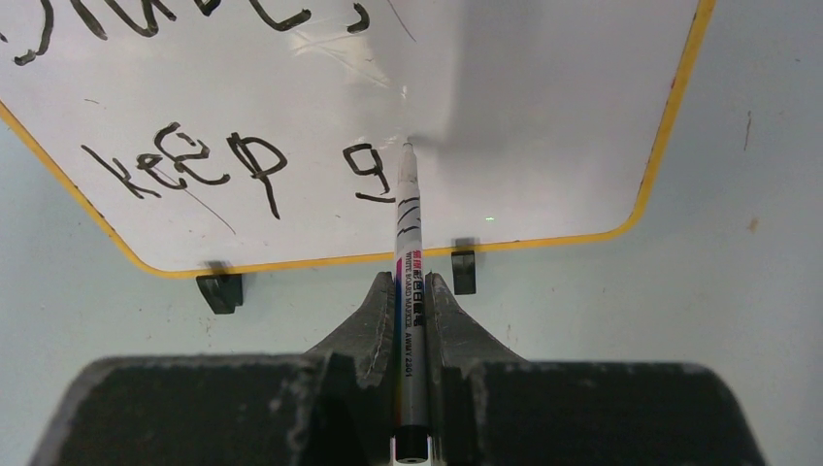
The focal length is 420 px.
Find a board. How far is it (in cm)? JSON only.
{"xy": [218, 116], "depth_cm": 18.0}
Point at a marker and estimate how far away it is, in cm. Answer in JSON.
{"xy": [412, 316], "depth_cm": 10.4}
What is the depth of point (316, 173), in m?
0.20
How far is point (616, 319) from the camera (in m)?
0.25
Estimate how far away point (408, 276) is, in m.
0.12
